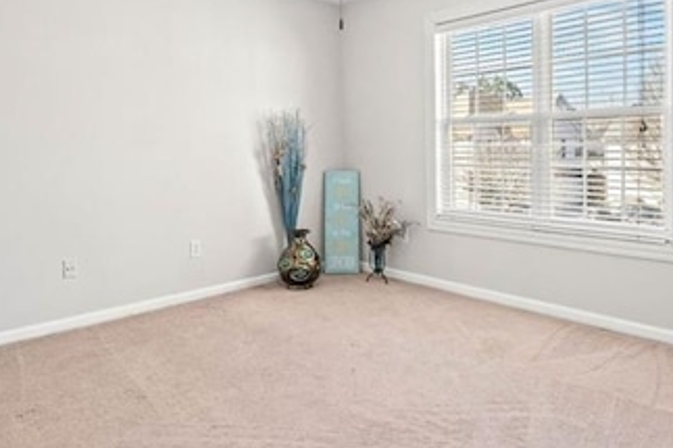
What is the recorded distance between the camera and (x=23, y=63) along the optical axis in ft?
11.2

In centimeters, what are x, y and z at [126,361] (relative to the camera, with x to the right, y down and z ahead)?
(-113, 73, 316)

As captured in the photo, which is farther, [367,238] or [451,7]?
[367,238]

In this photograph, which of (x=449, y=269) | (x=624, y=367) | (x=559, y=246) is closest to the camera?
(x=624, y=367)

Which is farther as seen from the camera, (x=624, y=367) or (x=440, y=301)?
(x=440, y=301)

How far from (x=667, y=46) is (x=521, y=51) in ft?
3.30

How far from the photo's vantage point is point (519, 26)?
12.2 ft

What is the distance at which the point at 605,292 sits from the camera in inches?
133

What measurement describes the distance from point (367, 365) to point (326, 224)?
215cm

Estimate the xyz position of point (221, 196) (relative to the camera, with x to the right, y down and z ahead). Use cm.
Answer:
(-89, -24, 442)

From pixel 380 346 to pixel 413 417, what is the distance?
843 mm

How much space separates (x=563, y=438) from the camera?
220 centimetres

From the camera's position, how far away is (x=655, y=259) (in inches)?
123

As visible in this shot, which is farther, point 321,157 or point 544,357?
point 321,157

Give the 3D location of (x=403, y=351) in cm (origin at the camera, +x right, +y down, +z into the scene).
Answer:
(39, 70, 316)

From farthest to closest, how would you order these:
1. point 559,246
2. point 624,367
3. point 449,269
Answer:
point 449,269
point 559,246
point 624,367

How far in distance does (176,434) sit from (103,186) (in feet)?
6.72

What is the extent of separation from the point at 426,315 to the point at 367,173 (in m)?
1.62

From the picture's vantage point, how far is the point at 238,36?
4362 mm

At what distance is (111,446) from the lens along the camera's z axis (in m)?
2.30

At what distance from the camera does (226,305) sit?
4.16 m

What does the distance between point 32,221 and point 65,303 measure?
565 mm

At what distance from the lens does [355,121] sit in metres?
4.99
